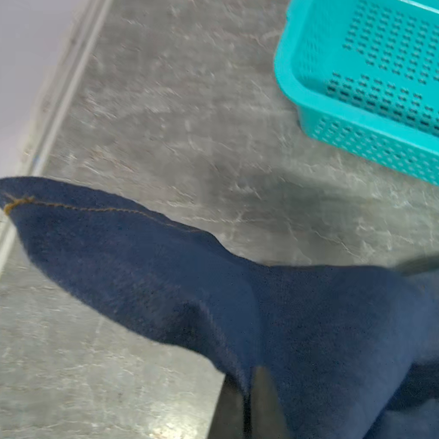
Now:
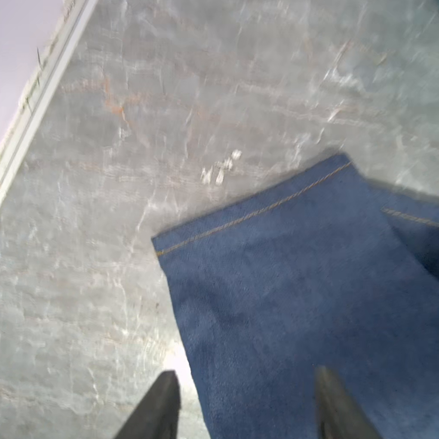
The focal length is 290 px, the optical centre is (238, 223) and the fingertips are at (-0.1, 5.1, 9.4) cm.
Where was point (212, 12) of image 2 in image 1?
[140, 153]
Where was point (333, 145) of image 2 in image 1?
[243, 239]
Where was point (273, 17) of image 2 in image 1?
[186, 152]
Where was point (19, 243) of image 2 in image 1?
out of view
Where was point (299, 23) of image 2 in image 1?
[205, 154]
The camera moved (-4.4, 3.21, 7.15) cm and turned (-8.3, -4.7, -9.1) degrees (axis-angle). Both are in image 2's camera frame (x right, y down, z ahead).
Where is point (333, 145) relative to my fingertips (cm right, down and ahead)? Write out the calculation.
In image 1: (243, 239)
Lens distortion: small
Corrected for the turn = (243, 239) rotated by (8.3, 4.7, 9.1) degrees = (268, 200)
Disparity in x = 268 - 333 = -65 px
Pixels from centre = 268 - 238 = 30 px
Depth = (focal length * move right - pixels from centre * move ahead) / disparity = (290 * (-4.4) - 30 * 7.15) / (-65) = (-1276 - 214.5) / (-65) = -1490.5 / (-65) = 22.9 cm
Right of the camera ~ 7.5 cm
Down from the camera ~ -5.7 cm
From the fingertips = (right, down, depth) - fingertips = (7.5, -5.7, 22.9) - (-0.1, 5.1, 9.4) = (7.6, -10.8, 13.5) cm
Between the fingers? no
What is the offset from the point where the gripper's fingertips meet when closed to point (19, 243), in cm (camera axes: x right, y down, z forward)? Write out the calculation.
In image 1: out of view, so can't triangulate
Depth ~ 24.3 cm
Right of the camera = (x - centre x) * depth / focal length = (19 - 238) * 24.3 / 290 = -18.4 cm
Down from the camera = (y - centre y) * depth / focal length = (243 - 223) * 24.3 / 290 = 1.7 cm
From the fingertips = (right, down, depth) - fingertips = (-18.4, 1.7, 24.3) - (-0.1, 5.1, 9.4) = (-18.3, -3.4, 14.9) cm
Between the fingers? no
